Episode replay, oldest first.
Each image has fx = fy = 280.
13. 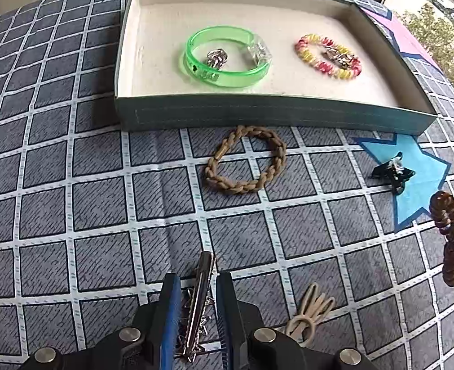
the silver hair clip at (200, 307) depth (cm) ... 14.3
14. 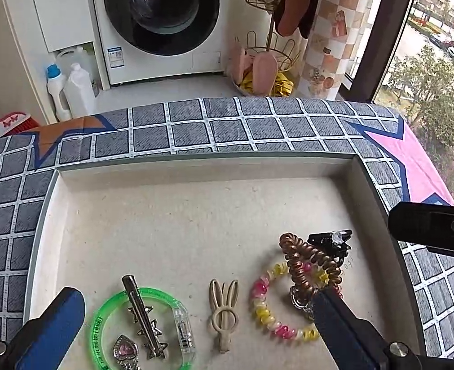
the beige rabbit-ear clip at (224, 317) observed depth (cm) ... 18.0
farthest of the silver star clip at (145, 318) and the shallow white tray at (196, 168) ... shallow white tray
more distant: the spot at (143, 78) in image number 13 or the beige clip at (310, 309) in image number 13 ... spot at (143, 78) in image number 13
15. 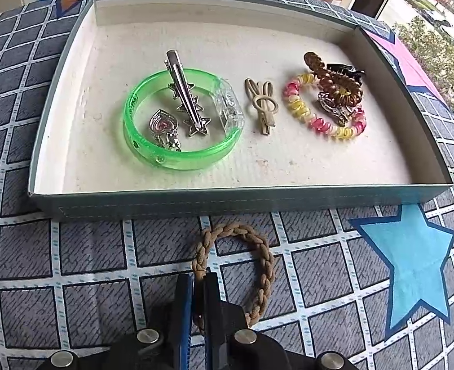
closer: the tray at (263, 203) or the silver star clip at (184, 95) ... tray
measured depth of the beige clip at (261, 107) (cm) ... 19.4
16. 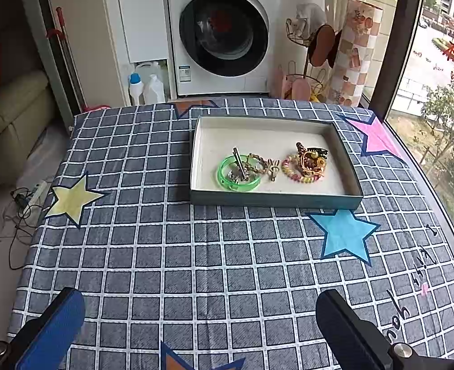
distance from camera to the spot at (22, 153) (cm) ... 104.0
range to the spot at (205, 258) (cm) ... 41.1
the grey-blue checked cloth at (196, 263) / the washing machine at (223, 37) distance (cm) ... 123.0
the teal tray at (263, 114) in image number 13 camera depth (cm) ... 19.4
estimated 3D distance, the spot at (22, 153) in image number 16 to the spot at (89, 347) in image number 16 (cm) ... 113.5
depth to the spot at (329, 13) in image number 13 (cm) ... 31.5
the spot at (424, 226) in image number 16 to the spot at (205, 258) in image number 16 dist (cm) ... 46.6
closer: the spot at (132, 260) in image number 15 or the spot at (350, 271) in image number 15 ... spot at (132, 260) in image number 15
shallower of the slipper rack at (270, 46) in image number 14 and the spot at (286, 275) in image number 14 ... spot at (286, 275) in image number 14
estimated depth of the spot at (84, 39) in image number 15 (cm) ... 18.8
